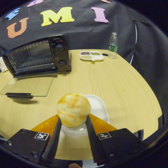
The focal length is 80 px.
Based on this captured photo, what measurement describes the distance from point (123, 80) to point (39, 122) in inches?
14.39

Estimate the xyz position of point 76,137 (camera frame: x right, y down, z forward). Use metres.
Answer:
(-0.012, 0.152, 0.142)

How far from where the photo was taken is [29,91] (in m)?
0.247

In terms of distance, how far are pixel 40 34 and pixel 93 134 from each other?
3.056 ft

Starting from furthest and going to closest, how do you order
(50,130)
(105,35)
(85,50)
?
1. (105,35)
2. (85,50)
3. (50,130)

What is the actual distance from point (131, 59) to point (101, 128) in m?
1.108

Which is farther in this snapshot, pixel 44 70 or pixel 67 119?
pixel 44 70

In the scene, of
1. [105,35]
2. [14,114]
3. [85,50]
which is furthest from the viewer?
[105,35]

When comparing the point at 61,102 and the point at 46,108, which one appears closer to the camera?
the point at 61,102

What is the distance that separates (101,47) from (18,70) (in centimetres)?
81.1

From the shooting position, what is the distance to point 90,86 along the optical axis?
278 mm

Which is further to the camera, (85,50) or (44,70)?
(85,50)

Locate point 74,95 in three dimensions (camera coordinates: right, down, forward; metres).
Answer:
(-0.016, 0.023, 0.128)

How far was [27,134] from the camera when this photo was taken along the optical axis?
45 mm

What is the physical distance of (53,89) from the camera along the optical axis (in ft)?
0.866

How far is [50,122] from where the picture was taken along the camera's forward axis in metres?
0.096

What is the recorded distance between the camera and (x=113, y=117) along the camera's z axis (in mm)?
187

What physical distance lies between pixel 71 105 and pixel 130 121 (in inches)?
7.87

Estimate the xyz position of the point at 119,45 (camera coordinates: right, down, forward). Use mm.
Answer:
(450, -524, 705)

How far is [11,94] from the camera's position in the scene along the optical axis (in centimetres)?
17.0

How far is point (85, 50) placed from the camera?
561 mm

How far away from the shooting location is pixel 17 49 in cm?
18.7

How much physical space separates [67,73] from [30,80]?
18.6 cm
